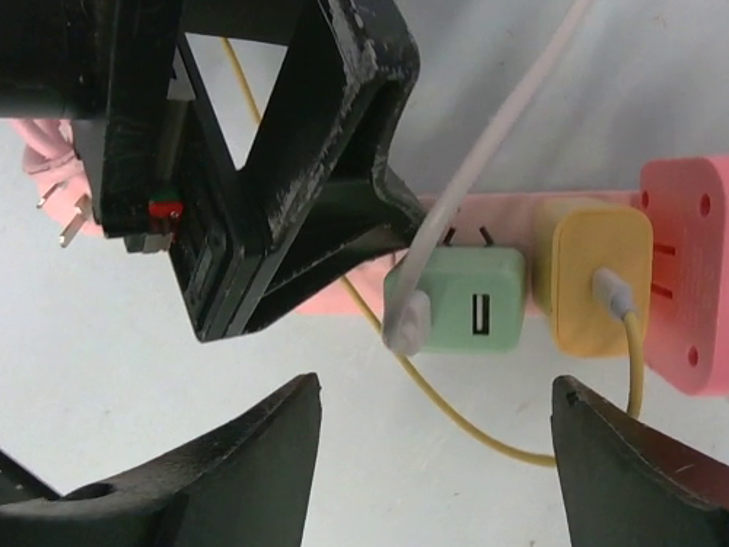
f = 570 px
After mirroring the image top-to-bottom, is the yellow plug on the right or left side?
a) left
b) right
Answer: b)
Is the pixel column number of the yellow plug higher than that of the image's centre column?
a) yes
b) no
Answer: a)
